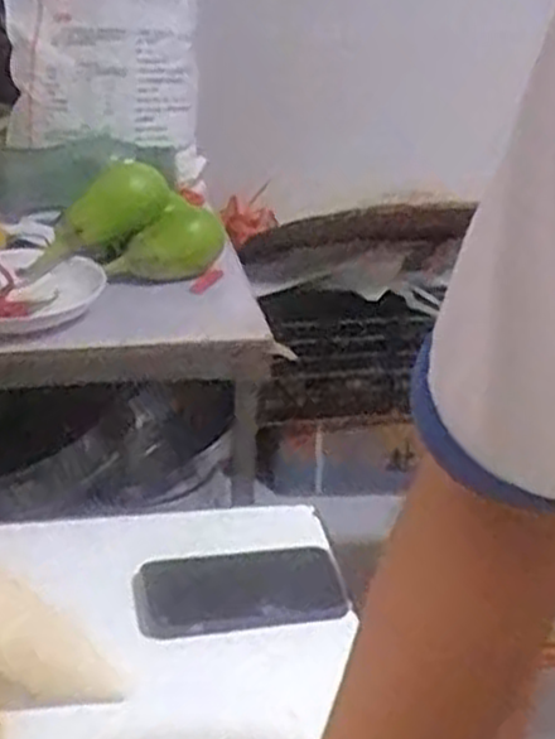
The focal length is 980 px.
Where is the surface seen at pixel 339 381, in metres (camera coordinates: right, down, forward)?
(0.122, 0.023, 1.943)

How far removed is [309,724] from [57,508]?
0.800 m

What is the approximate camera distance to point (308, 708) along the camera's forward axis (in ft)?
2.116

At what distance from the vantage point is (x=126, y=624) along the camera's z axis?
0.706 meters

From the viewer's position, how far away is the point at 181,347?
1.033 m

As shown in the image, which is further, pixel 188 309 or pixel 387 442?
pixel 387 442

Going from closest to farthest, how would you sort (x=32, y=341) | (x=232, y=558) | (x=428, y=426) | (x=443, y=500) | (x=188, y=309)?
(x=428, y=426), (x=443, y=500), (x=232, y=558), (x=32, y=341), (x=188, y=309)

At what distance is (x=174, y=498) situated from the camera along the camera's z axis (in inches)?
51.32

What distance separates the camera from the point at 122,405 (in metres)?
1.412

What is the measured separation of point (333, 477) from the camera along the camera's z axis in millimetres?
2018

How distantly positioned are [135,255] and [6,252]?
0.157m

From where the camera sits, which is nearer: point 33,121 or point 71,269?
point 71,269

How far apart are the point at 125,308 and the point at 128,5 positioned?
483mm

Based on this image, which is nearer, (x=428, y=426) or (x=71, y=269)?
(x=428, y=426)

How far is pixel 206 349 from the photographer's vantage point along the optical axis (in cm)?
104.2

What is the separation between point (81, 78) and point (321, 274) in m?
0.657

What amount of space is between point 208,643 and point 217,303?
51.2 centimetres

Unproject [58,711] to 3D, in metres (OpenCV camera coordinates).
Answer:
(-0.140, 0.219, 0.629)

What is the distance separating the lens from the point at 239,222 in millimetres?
1924

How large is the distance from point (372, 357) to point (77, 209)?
0.935 metres

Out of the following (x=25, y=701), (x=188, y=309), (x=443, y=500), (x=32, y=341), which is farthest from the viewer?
(x=188, y=309)

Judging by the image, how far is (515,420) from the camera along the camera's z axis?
35.8 centimetres

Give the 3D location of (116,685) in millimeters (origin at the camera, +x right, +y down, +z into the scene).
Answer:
(-108, 212, 663)
